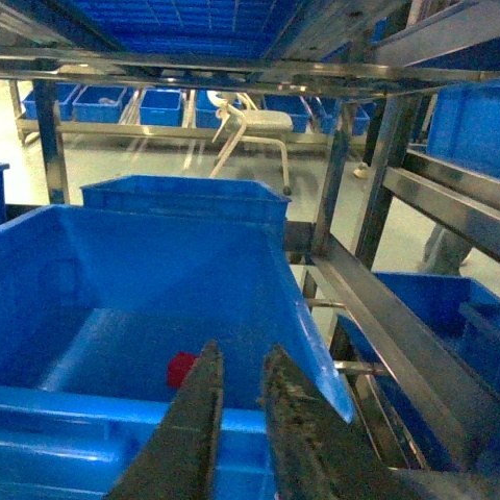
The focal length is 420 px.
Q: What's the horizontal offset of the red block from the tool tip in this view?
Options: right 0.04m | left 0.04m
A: left 0.04m
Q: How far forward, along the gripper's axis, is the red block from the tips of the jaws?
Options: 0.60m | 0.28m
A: 0.28m
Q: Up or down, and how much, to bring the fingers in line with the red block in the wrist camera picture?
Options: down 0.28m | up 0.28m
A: down 0.28m
